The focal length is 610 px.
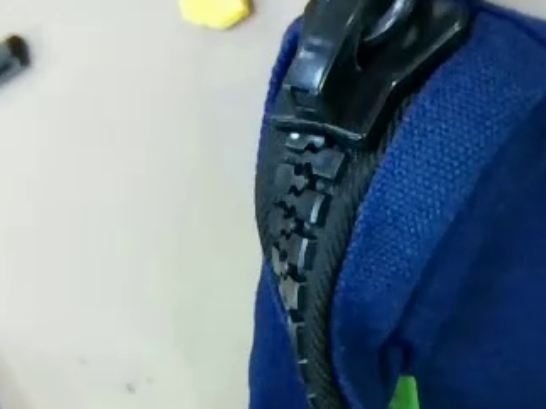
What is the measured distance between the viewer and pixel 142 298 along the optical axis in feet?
0.74

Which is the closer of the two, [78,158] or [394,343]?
[394,343]

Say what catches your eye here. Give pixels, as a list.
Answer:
- navy pouch [501,239]

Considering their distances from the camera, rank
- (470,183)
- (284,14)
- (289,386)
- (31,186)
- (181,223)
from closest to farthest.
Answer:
(470,183) → (289,386) → (284,14) → (181,223) → (31,186)

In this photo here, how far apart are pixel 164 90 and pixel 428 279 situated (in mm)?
130

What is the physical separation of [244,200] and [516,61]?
110 mm

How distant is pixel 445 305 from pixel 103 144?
0.15 metres

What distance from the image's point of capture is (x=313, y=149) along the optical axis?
114 millimetres

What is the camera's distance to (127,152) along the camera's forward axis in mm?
222

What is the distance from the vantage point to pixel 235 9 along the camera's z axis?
0.20 metres

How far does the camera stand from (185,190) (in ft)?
0.70

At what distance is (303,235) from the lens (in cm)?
11.2

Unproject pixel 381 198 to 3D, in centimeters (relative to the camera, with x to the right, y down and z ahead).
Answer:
(1.9, -0.1, 11.0)

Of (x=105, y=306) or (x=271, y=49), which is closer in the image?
(x=271, y=49)

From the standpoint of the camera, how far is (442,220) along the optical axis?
4.24 inches

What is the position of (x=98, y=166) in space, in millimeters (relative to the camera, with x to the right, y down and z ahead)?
(-66, -15, 229)

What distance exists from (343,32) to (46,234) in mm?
176

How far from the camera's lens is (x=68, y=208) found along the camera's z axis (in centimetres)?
23.7
